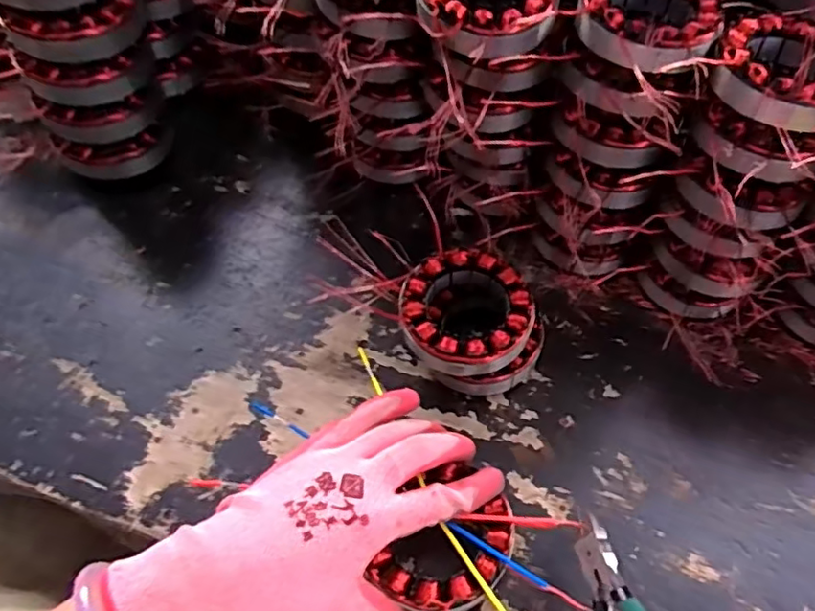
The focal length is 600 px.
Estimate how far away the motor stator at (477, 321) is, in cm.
40.6
